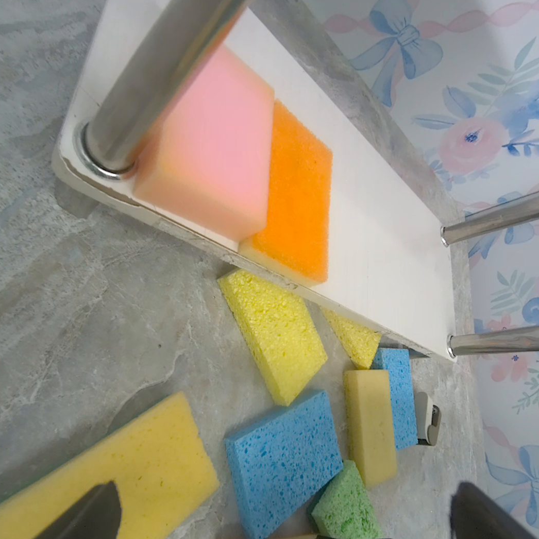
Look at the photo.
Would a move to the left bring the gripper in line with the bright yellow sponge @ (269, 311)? yep
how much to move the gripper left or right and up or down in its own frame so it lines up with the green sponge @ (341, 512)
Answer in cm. right 5.4, down 23.0
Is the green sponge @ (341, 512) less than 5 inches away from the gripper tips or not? nope
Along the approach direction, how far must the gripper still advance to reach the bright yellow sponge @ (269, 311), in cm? 20.9
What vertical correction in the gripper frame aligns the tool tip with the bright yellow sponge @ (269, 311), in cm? down 5.9
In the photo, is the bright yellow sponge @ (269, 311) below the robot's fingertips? nope
